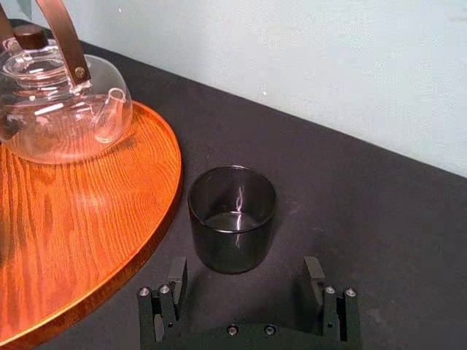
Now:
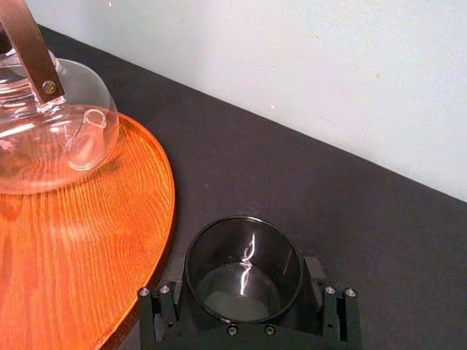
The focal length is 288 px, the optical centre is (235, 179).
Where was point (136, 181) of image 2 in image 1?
[148, 153]
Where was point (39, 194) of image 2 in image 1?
[68, 164]
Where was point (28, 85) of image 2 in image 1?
[61, 72]
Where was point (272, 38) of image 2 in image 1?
[260, 32]
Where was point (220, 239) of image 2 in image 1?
[217, 184]
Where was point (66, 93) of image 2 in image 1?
[92, 79]
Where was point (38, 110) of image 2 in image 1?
[70, 92]
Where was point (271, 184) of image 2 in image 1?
[262, 154]
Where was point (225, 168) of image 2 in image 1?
[223, 142]
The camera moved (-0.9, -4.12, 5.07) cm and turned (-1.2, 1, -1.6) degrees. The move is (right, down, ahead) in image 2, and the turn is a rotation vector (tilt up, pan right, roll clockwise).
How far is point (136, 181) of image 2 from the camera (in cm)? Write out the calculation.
In image 1: (148, 153)
Lens distortion: small
With the camera's turn undone = (148, 153) rotated by (1.2, -1, 1.6) degrees = (143, 144)
Parallax in y = 144 − 181 = -37 px
Pixels from centre = 144 − 179 = -35 px
Depth = (focal length × move down − pixels from centre × move ahead) / parallax = (288 × (-4.12) − (-35) × 5.07) / (-37) = (-1186.56 − (-177.45)) / (-37) = -1009.11 / (-37) = 27.3 cm
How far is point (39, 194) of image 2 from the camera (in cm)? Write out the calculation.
In image 1: (68, 164)
Lens distortion: small
With the camera's turn undone = (68, 164) rotated by (1.2, -1, 1.6) degrees = (62, 153)
Parallax in y = 153 − 194 = -41 px
Pixels from centre = 153 − 179 = -26 px
Depth = (focal length × move down − pixels from centre × move ahead) / parallax = (288 × (-4.12) − (-26) × 5.07) / (-41) = (-1186.56 − (-131.82)) / (-41) = -1054.74 / (-41) = 25.7 cm
